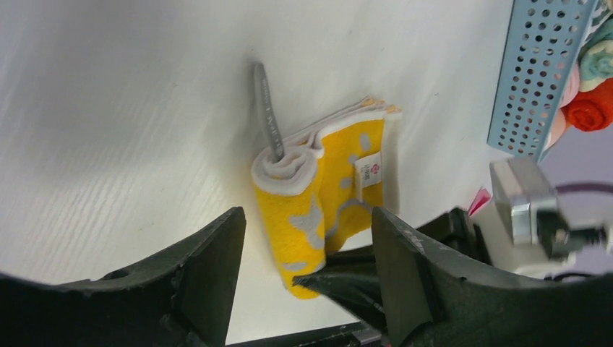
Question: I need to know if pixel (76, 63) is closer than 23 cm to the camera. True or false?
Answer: True.

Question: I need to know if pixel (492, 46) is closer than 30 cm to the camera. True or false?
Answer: False.

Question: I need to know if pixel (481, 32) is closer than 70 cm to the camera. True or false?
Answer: True.

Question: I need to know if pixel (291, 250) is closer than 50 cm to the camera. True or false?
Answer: True.

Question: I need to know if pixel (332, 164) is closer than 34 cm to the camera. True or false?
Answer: True.

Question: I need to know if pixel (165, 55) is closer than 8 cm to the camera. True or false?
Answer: False.

